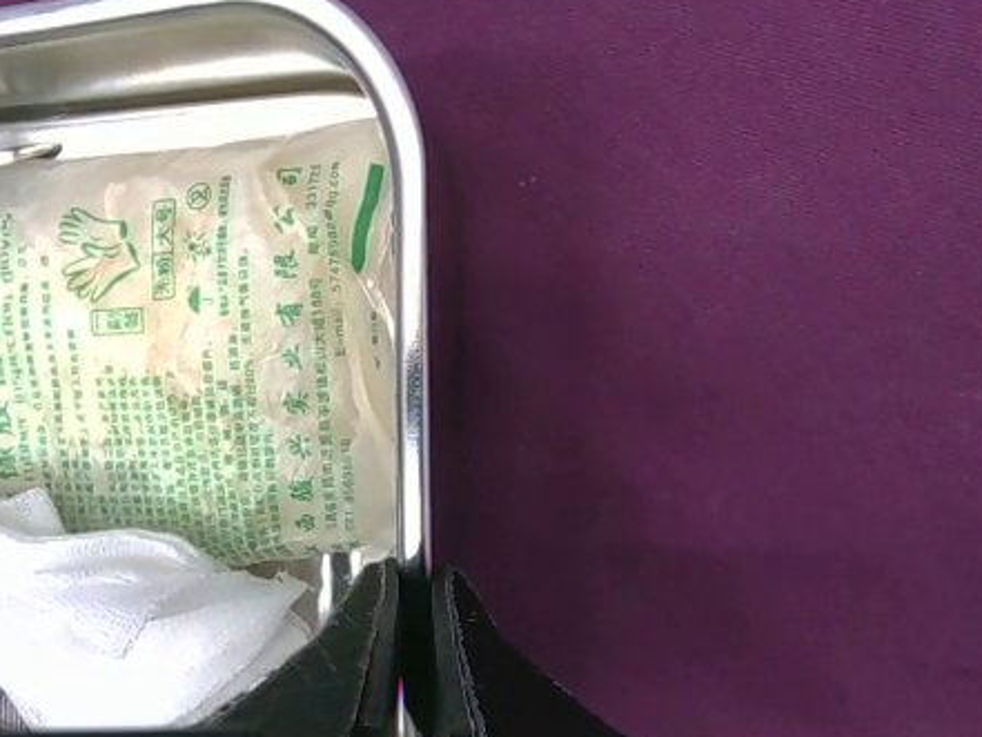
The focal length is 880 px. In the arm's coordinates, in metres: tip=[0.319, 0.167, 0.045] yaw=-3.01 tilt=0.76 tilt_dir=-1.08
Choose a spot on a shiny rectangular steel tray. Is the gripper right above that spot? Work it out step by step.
Shiny rectangular steel tray: at (226, 56)
Spot straight below the gripper: (468, 544)
Gap right in the image ≈ -0.032 m
Gap up in the image ≈ 0.087 m
Image right, in the arm's axes = (cos(yaw), sin(yaw)) = (cos(-3.01), sin(-3.01)) = (-0.991, -0.131)
Image up, in the arm's axes = (-sin(yaw), cos(yaw)) = (0.131, -0.991)
Move = gap right * image right + gap up * image up = -0.032 * (-0.991, -0.131) + 0.087 * (0.131, -0.991) = (0.043, -0.082) m
Target = tip + move = (0.319, 0.167) + (0.043, -0.082) = (0.362, 0.085) m
Distance to move = sqrt(0.043^2 + (-0.082)^2) = 0.093 m
Lined up (within 0.02 m)? 0.093 >= 0.02, so no
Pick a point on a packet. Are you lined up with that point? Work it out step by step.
Packet: at (168, 321)
Spot straight below the gripper: (468, 544)
Gap right in the image ≈ -0.044 m
Gap up in the image ≈ 0.044 m
Image right, in the arm's axes = (cos(yaw), sin(yaw)) = (cos(-3.01), sin(-3.01)) = (-0.991, -0.131)
Image up, in the arm's axes = (-sin(yaw), cos(yaw)) = (0.131, -0.991)
Move = gap right * image right + gap up * image up = -0.044 * (-0.991, -0.131) + 0.044 * (0.131, -0.991) = (0.049, -0.038) m
Target = tip + move = (0.319, 0.167) + (0.049, -0.038) = (0.368, 0.129) m
Distance to move = sqrt(0.049^2 + (-0.038)^2) = 0.062 m
Lined up (within 0.02 m)? 0.062 >= 0.02, so no
